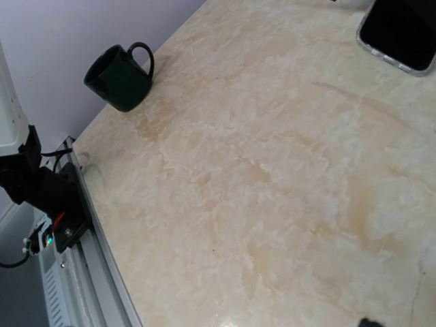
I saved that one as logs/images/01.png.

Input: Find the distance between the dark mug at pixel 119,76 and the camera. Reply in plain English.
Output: 542 mm, roughly.
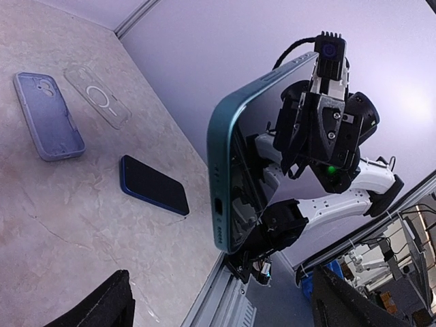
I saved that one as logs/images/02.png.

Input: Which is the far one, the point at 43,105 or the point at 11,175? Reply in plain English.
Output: Farther: the point at 43,105
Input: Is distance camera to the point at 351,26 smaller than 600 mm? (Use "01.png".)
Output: yes
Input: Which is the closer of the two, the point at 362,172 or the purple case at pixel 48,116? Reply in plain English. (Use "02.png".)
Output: That would be the purple case at pixel 48,116.
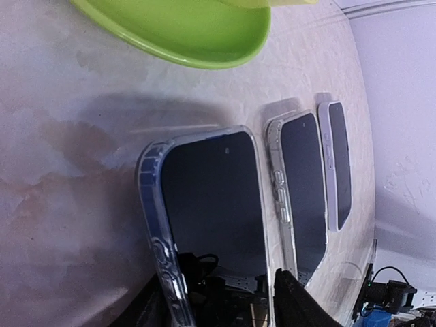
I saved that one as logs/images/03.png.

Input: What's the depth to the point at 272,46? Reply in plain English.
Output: It's about 173 mm away.
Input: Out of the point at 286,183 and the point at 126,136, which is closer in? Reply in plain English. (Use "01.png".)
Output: The point at 286,183 is closer to the camera.
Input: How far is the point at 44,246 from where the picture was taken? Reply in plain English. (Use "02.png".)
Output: Around 179 mm.
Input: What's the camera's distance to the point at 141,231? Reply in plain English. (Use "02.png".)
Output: Its depth is about 309 mm.
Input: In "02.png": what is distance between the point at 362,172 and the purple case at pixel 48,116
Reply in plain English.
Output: ~503 mm
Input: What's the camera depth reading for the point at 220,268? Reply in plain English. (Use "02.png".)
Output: 407 mm from the camera.
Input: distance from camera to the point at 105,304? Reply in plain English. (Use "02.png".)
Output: Roughly 71 mm from the viewpoint.
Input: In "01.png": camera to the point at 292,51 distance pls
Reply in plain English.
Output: Approximately 410 mm.
